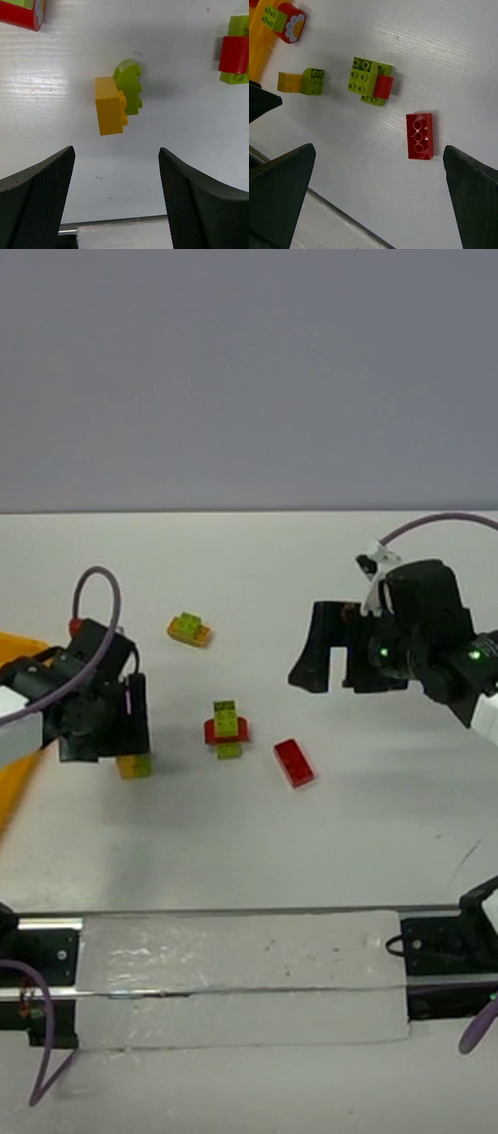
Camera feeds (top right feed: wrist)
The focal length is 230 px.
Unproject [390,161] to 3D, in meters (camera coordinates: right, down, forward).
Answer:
(0.027, 0.058, 0.361)

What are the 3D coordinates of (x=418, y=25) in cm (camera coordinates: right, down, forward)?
(6.3, -14.0, 31.2)

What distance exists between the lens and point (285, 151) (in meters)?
0.489

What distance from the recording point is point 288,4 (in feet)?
1.307

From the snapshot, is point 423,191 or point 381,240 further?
point 381,240

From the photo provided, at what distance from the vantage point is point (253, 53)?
0.454m

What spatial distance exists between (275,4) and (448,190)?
43.4cm

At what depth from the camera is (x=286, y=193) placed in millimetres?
114

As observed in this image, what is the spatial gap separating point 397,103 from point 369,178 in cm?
13.8

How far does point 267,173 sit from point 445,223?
300 millimetres

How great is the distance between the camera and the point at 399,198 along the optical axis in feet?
1.181

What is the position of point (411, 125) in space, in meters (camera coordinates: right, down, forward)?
(0.054, 0.001, 0.316)

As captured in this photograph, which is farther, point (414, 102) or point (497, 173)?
point (414, 102)

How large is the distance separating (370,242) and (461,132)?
25.2cm

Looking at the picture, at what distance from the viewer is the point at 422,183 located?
0.337 m

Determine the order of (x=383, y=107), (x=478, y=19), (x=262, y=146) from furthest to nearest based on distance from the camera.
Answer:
(x=262, y=146)
(x=383, y=107)
(x=478, y=19)

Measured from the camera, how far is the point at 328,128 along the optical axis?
41.9cm

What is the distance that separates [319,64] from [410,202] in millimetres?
285

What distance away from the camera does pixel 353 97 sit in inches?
15.06

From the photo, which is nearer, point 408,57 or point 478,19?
point 478,19

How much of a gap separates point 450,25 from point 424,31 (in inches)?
1.47

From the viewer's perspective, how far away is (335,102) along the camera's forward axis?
0.404 m

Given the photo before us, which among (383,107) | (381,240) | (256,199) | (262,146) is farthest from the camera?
(262,146)
